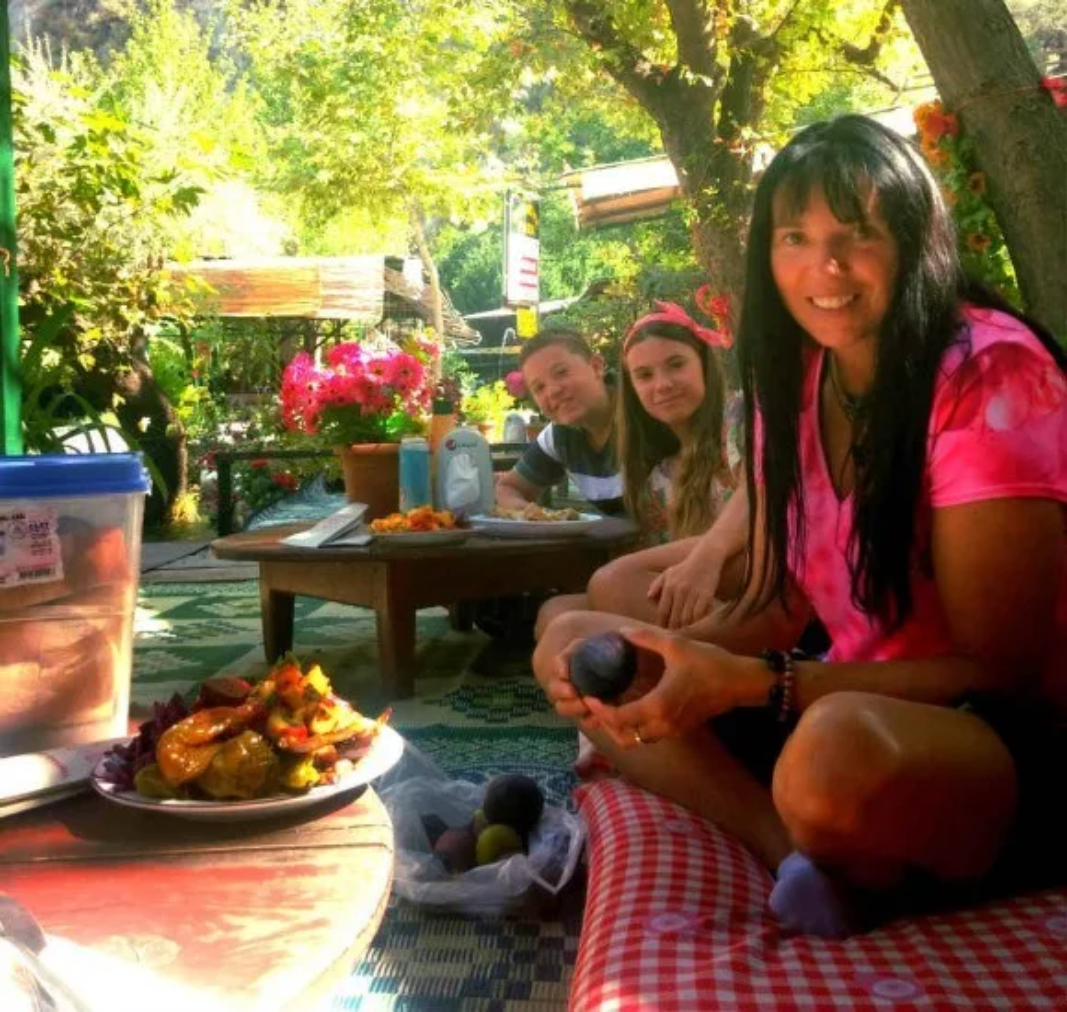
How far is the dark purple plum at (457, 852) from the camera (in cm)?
231.6
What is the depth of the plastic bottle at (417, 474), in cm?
435.5
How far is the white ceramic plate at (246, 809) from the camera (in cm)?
118.6
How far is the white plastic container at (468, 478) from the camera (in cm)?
441.8
